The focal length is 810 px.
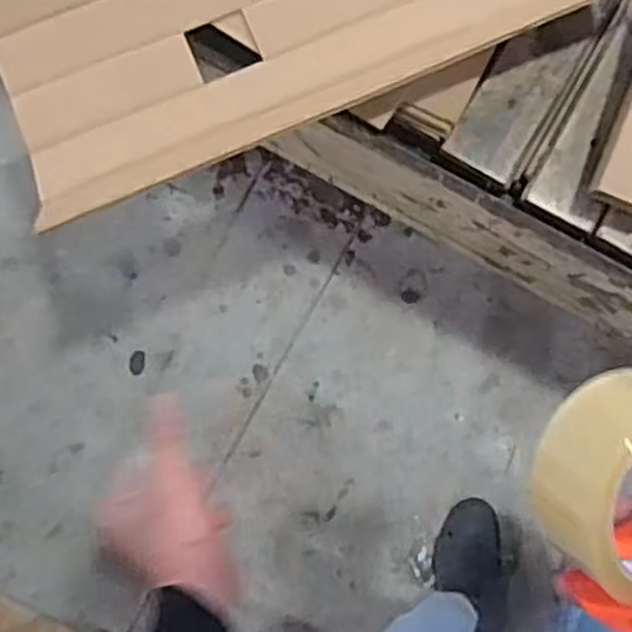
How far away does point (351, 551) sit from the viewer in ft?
4.571

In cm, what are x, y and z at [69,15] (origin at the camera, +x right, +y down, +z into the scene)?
(-26.0, -32.9, 89.3)

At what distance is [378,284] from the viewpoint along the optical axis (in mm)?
1423

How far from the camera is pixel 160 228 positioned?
1469 mm

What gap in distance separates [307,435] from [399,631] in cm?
66.1

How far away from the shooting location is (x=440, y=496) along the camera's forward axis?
4.540ft

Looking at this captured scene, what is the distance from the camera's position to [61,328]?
1481mm

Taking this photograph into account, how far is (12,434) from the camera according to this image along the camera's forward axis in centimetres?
149.1

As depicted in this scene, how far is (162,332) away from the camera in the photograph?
1472 millimetres

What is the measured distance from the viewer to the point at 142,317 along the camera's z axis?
1.473 m

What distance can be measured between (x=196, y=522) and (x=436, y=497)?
34.84 inches

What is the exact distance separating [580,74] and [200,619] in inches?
27.10

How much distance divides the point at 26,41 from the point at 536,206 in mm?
578

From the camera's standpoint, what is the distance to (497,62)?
2.928ft

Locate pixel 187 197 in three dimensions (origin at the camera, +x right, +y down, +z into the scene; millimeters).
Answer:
(-219, -218, 1478)

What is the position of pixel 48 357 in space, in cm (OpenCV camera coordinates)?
(-43.9, 5.9, 148.4)
